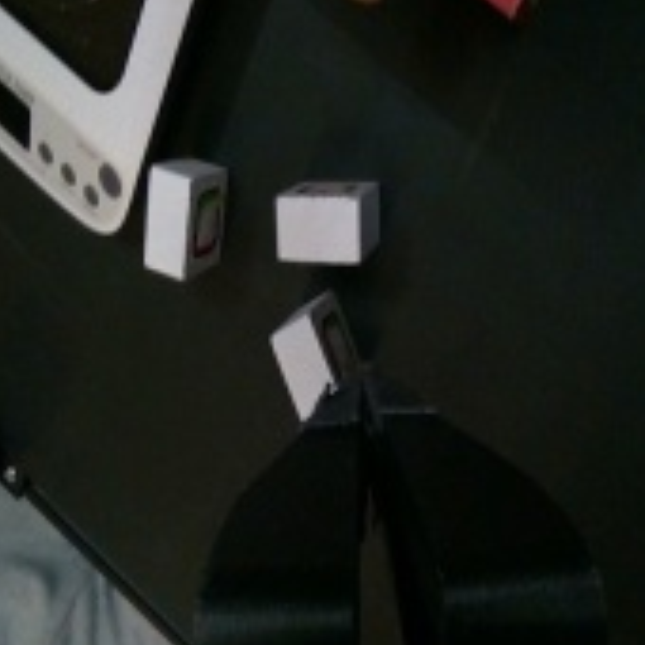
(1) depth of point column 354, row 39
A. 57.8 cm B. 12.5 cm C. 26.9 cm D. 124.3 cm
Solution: C.
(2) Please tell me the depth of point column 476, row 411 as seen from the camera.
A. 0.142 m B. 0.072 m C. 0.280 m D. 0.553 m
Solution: C.
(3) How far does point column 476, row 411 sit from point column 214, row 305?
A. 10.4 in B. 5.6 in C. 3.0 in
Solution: B.
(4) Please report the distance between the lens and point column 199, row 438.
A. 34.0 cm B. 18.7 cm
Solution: A.
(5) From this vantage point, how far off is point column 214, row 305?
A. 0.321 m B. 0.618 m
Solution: A.
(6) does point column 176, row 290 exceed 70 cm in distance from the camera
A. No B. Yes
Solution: A.
